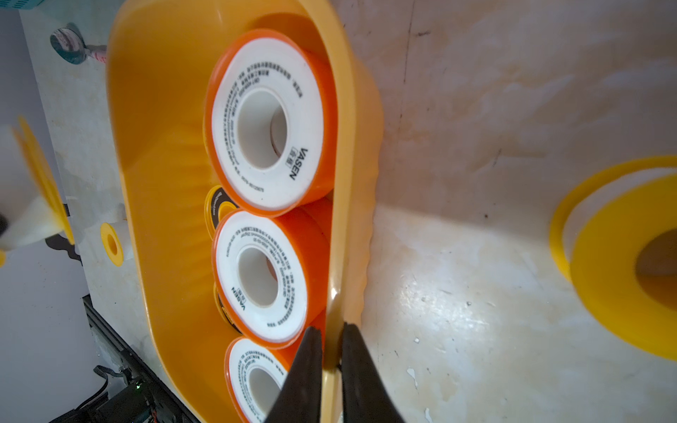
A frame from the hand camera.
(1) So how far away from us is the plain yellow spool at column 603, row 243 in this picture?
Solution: Around 3 in
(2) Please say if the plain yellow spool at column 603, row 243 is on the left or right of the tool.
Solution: Right
